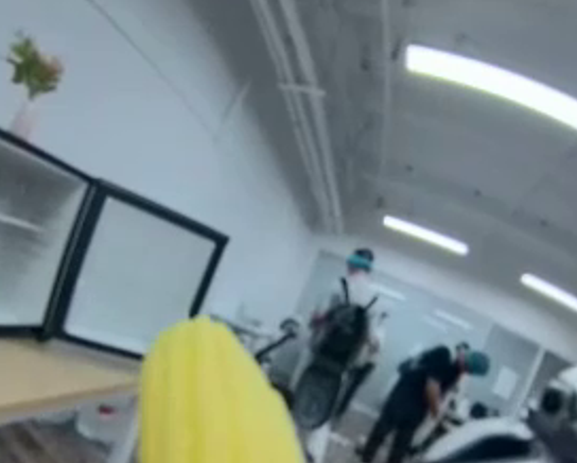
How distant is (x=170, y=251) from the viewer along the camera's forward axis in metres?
0.871

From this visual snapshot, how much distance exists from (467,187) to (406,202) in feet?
3.090

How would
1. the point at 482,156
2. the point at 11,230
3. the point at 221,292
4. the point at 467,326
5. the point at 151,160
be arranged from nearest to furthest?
1. the point at 11,230
2. the point at 151,160
3. the point at 221,292
4. the point at 482,156
5. the point at 467,326

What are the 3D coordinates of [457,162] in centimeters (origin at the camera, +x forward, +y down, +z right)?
(408.8, -92.0, 209.6)

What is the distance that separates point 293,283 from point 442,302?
8.054 ft

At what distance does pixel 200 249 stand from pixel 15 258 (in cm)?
56.9

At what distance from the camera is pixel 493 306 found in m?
4.836

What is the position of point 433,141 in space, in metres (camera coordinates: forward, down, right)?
(3.922, -1.106, 1.716)

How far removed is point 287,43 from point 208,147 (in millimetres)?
966

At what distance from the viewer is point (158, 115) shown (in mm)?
1966

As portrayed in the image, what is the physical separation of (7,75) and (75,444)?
179.2 centimetres

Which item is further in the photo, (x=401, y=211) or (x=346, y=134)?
(x=401, y=211)

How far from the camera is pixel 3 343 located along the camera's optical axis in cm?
55.7

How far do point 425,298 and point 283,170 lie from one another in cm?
297.4

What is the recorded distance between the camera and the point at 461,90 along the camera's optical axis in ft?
9.944

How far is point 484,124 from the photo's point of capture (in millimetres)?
3250

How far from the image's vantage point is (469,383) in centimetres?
443.5

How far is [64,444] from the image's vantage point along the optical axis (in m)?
1.088

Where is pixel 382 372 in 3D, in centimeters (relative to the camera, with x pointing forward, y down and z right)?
(466.6, 208.7, 153.9)

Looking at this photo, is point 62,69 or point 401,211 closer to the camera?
point 62,69

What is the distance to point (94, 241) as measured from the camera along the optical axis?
75.1 centimetres

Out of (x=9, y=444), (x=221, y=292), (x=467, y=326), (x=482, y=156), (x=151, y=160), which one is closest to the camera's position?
(x=9, y=444)

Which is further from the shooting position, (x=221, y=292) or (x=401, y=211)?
(x=401, y=211)
